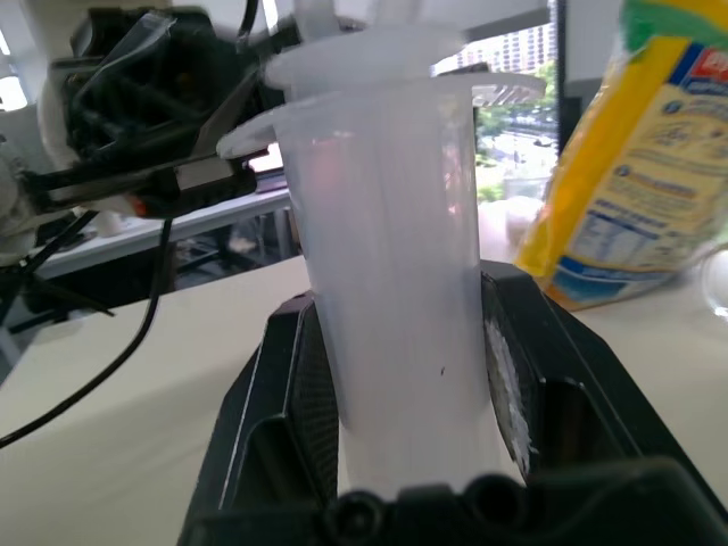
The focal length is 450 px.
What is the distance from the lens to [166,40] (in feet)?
0.353

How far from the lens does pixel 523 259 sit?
373mm

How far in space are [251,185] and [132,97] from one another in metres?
0.043

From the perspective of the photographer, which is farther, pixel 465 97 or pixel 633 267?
pixel 633 267

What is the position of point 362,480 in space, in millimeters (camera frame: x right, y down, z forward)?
(1, 42, 91)

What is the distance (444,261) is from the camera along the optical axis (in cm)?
7.7

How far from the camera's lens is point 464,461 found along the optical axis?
90 millimetres

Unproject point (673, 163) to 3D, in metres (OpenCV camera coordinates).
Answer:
(0.209, -0.072, 0.294)

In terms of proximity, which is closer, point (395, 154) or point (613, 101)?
point (395, 154)

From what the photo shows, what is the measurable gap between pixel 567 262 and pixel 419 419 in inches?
12.08

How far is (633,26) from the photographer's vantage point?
0.274 metres

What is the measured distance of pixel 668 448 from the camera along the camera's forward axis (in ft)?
0.197

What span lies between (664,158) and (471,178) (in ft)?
0.944

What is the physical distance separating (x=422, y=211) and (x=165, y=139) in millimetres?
76

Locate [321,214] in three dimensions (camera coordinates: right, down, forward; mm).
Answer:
(-6, -10, 77)

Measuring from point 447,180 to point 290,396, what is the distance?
42mm

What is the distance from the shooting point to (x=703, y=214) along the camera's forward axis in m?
0.325

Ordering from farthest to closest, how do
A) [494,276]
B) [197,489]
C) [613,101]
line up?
[613,101], [494,276], [197,489]

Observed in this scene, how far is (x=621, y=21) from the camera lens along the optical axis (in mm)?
282

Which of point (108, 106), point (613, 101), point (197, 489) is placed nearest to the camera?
point (197, 489)

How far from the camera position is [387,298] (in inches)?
3.05

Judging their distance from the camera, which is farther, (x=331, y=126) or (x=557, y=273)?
(x=557, y=273)

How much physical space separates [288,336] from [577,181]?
0.311 meters
